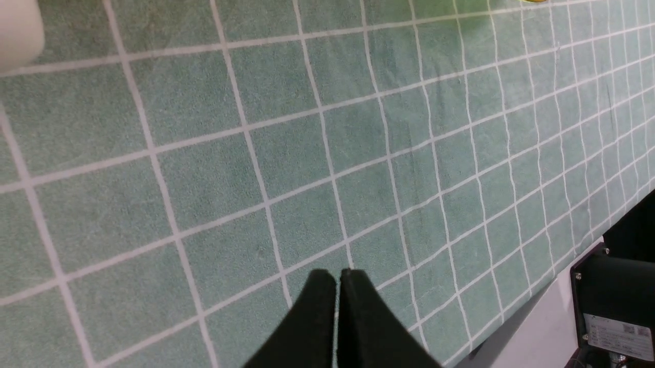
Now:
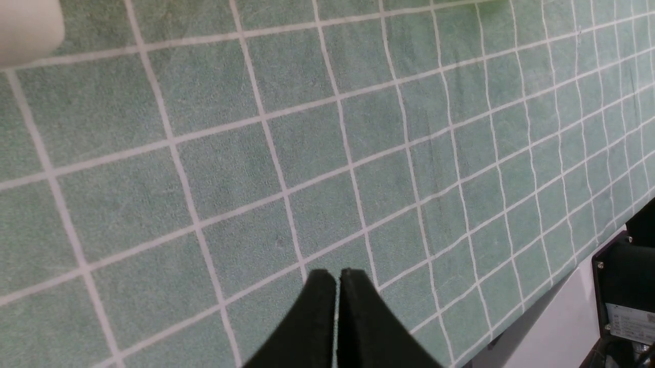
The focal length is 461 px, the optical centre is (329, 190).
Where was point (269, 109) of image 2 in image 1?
[251, 119]
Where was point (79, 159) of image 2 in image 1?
[57, 168]
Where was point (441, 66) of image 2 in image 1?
[422, 80]
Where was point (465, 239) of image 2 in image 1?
[446, 250]
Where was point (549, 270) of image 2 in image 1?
[528, 280]
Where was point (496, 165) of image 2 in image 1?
[476, 178]
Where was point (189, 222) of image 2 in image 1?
[168, 232]
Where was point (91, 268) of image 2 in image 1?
[68, 279]
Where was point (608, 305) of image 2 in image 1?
[585, 316]
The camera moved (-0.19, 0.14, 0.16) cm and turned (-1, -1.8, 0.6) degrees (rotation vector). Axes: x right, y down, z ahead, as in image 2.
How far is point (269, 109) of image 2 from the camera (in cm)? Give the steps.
In image 1: (251, 119)
Lens distortion: small
Without the rotation = (251, 119) rotated by (1, 1.8, -0.6) degrees = (265, 112)
Disparity in x = 265 - 269 = -4 px, too small to triangulate
Depth ≈ 23.2 cm
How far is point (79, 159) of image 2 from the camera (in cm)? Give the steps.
In image 1: (57, 168)
Lens distortion: small
Without the rotation = (57, 168) rotated by (1, 1.8, -0.6) degrees = (76, 163)
Disparity in y = 163 - 159 = 4 px, too small to triangulate
Depth ≈ 17.9 cm
